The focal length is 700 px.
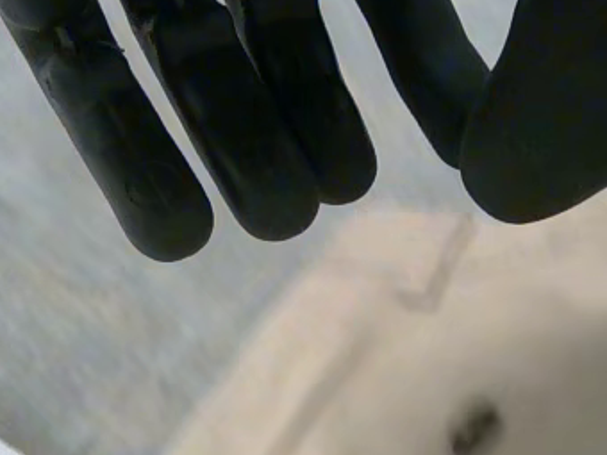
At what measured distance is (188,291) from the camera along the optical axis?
486mm

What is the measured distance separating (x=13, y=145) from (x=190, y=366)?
0.612ft

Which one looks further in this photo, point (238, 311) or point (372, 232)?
point (238, 311)

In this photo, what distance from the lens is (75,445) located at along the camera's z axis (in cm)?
47.9

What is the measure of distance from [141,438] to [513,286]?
13.08 inches

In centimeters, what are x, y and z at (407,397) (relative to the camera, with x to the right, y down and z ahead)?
(3.2, 5.3, 21.3)

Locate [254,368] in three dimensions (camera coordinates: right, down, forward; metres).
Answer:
(-0.019, 0.055, 0.274)

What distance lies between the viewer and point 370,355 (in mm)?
246

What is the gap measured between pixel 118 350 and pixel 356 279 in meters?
0.254

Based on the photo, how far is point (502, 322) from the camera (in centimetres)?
21.9

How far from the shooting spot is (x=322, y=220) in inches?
19.55

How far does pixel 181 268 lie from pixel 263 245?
0.058 m

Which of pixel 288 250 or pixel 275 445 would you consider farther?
pixel 288 250

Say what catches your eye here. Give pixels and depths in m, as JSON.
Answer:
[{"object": "dark button", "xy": [477, 430], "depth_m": 0.185}]

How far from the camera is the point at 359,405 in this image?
0.225 metres

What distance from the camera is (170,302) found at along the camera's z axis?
1.590 ft

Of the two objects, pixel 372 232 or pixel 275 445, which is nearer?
pixel 275 445

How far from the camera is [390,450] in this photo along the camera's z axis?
0.656 feet
